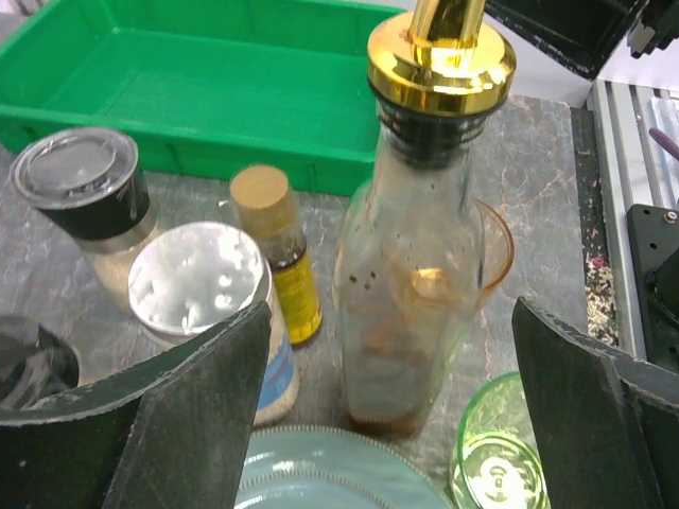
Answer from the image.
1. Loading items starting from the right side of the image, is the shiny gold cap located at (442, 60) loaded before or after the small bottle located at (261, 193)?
before
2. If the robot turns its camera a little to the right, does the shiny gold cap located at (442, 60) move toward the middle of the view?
yes
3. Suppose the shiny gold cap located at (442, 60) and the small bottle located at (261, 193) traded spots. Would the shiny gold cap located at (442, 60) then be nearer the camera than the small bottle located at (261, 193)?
no
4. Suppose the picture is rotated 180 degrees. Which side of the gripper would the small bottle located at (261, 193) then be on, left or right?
right
